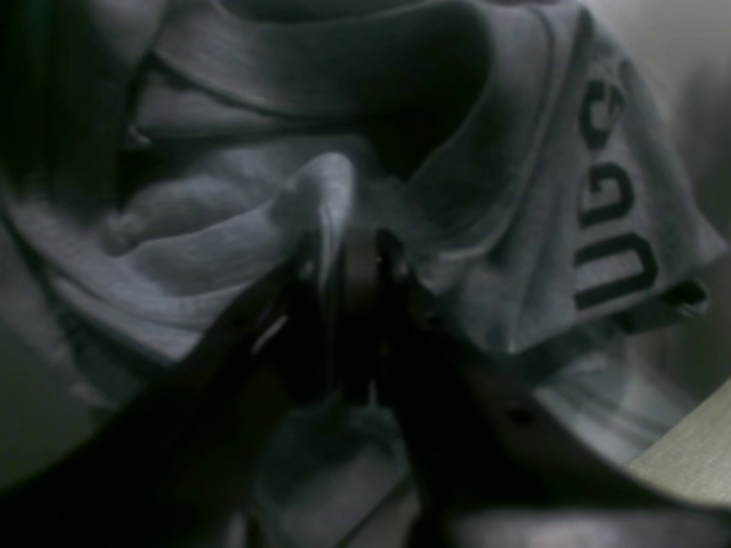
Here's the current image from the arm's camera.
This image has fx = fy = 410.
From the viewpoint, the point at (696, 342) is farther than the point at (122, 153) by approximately 38 millimetres.
